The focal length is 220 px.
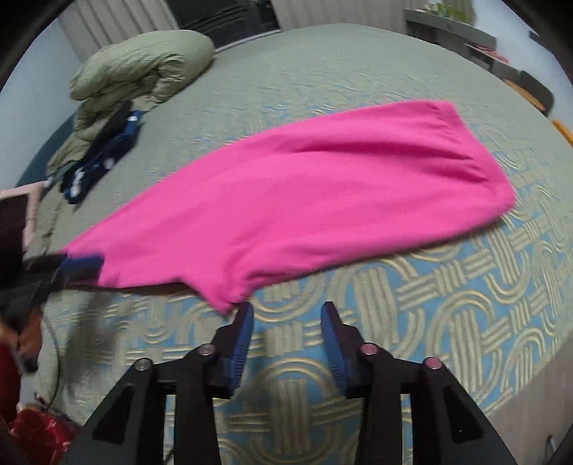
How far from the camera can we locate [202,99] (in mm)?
450

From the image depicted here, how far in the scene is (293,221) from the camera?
0.618 ft

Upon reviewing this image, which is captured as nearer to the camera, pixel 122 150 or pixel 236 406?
pixel 236 406

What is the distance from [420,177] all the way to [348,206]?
0.276ft

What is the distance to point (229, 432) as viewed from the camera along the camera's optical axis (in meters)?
0.129

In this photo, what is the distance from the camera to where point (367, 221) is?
172 mm

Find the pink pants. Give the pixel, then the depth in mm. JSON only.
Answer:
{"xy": [287, 200], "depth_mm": 197}

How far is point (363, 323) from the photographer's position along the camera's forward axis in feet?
0.485

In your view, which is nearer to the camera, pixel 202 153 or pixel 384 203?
pixel 384 203

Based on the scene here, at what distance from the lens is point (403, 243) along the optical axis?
0.160 metres

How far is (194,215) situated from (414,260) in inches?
8.32

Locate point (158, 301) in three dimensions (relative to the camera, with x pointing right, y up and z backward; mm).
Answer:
(-136, -53, -199)

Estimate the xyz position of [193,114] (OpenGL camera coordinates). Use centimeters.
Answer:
(-21.6, 31.3, -40.6)

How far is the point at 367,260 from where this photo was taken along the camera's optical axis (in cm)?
16.8

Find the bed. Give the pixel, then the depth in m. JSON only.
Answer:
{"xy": [448, 286], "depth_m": 0.139}

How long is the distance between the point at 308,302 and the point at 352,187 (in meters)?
0.109

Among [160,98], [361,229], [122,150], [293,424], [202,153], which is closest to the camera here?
[293,424]

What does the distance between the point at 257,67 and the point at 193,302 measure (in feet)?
2.211

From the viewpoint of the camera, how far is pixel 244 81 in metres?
0.445
